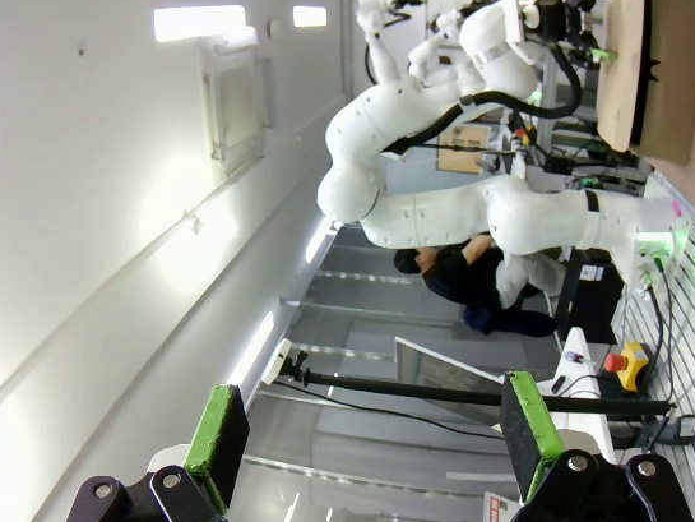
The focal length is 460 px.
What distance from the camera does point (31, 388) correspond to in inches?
58.12

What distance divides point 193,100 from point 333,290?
8.895 feet

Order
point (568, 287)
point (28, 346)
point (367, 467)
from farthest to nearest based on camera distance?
point (367, 467), point (568, 287), point (28, 346)

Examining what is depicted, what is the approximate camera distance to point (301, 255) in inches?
186.40

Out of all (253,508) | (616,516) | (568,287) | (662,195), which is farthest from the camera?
(253,508)

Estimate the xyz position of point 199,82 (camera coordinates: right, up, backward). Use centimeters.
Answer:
(-88.3, 107.3, -256.4)

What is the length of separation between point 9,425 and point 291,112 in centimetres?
349.2

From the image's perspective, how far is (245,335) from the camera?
3528 mm

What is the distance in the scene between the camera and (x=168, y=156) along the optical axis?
235.9 cm

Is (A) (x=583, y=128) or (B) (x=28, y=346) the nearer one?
(B) (x=28, y=346)

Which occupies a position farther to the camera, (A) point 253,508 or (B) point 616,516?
(A) point 253,508

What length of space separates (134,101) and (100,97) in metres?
0.266

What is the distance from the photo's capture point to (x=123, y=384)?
2061 mm

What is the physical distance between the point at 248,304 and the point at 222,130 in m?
1.341

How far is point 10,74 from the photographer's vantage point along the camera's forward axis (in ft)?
4.088

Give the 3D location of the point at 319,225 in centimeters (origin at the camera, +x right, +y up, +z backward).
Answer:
(-31.6, 40.4, -525.3)

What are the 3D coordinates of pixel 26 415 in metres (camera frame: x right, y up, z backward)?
(-1.251, -0.595, -1.440)

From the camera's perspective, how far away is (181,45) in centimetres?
232.0

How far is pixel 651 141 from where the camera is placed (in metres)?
0.515

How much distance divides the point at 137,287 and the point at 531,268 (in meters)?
2.204

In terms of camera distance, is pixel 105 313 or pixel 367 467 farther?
pixel 367 467

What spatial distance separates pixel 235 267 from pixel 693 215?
2989mm

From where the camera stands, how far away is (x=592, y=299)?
2.117 meters
